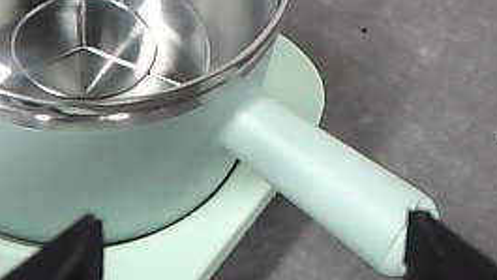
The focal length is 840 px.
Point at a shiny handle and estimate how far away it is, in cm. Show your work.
Location: (344, 190)
Opposite edges: (306, 212), (347, 147)
Size in pixels = √((347 - 306)² + (212 - 147)²) = 77 px
Real size ≈ 2.8 cm
Depth = focal length · real size / size in pixels = 840 · 2.8 / 77 = 30.5 cm
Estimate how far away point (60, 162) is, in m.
0.286
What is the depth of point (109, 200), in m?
0.310
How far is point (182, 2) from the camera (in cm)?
36.4
